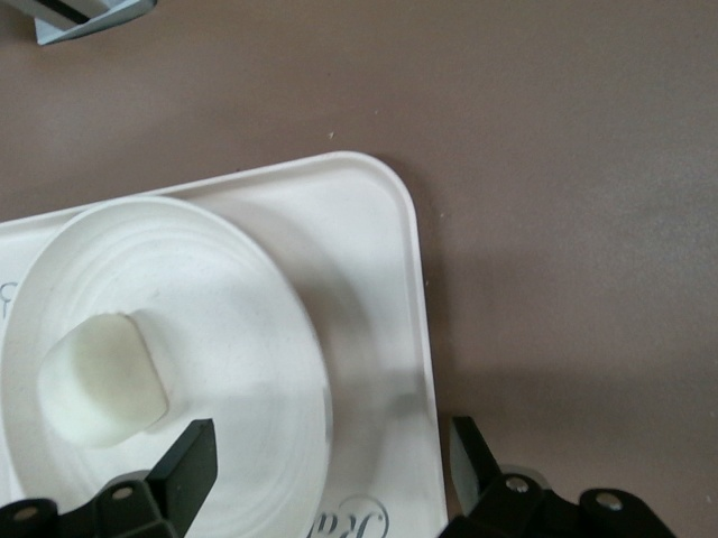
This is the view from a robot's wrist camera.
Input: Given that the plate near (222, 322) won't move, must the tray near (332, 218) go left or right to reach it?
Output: left
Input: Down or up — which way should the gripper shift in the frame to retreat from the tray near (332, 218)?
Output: down
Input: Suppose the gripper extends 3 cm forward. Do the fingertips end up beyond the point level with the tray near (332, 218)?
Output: no
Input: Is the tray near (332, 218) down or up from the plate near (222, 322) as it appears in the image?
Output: up
